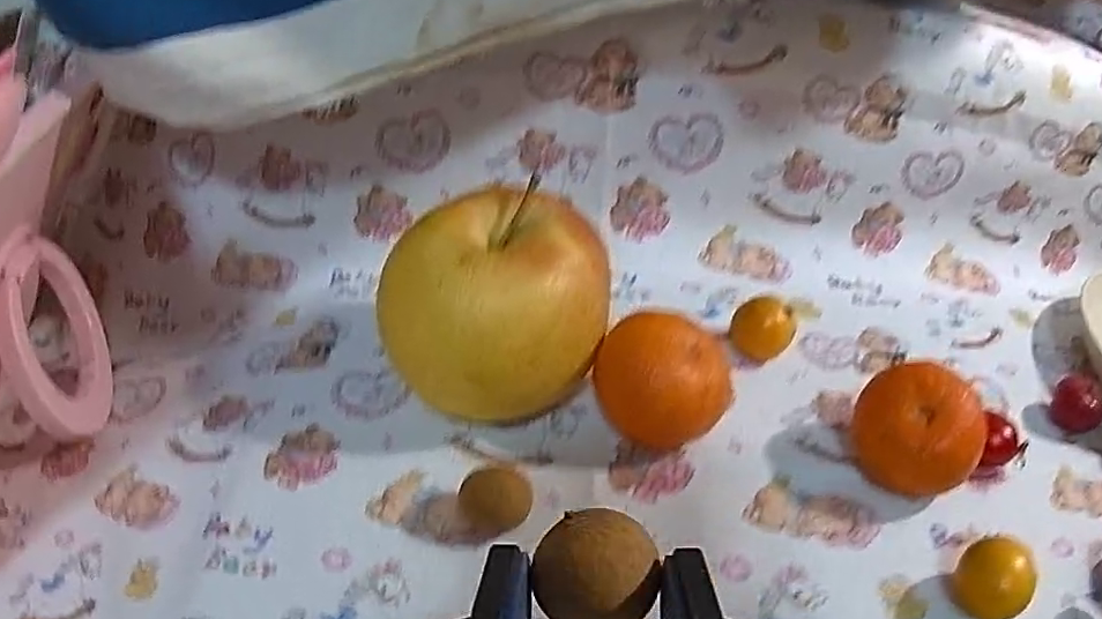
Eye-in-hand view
- left or right: which way must the red fruit near x=1074, y=408 shift to be centred horizontally in the frame? Return JSON.
- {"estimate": "left"}
- where is the tan round fruit near x=593, y=564 relative to the red fruit near x=1074, y=408 in camera left/right, up/down, forward/back terms? Give it in cm. Count right and up and forward as positive. Return JSON.
- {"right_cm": -21.3, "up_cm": -1.9, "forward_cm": -14.4}
- The tan round fruit near x=593, y=564 is fixed. To meet it, should the apple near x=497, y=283 go farther from the camera or closer to the camera? Reply with one of those two words. Return JSON.
- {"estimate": "closer"}
